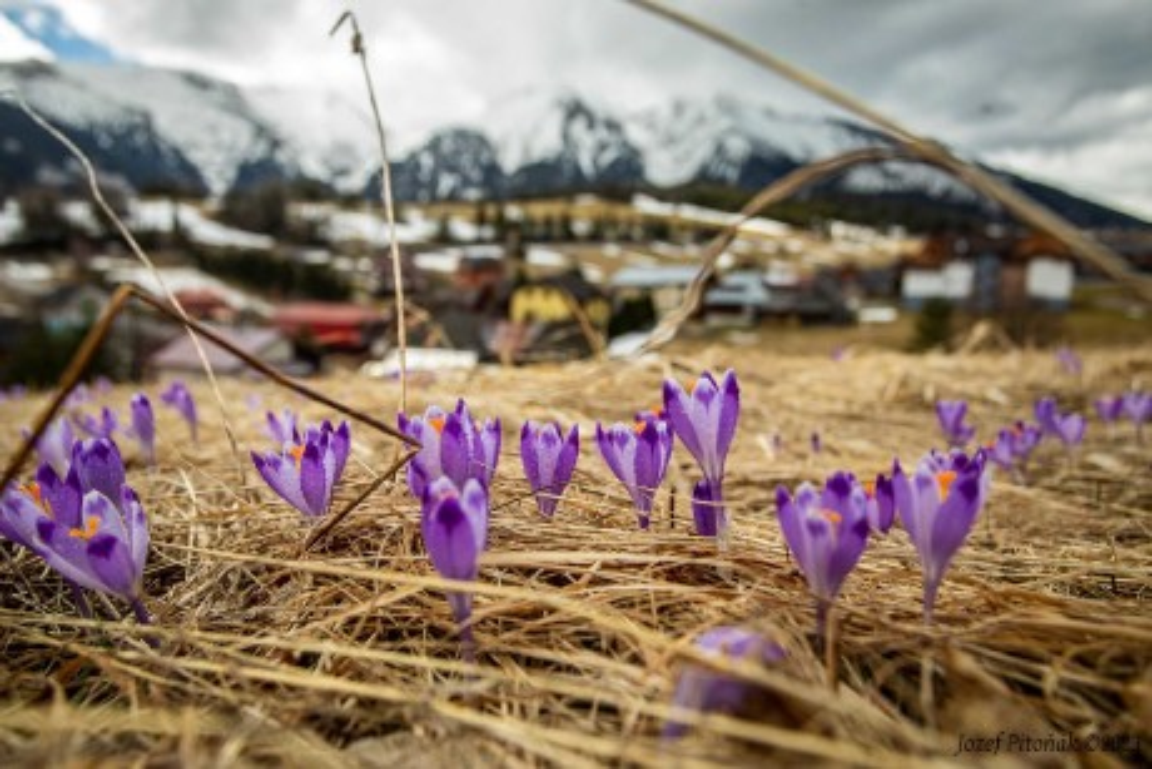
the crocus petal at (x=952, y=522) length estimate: 4.7 centimeters
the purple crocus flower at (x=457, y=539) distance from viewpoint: 39.7 centimeters
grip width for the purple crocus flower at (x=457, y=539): 2.6 centimeters
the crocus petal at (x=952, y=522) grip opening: 1.5 centimeters
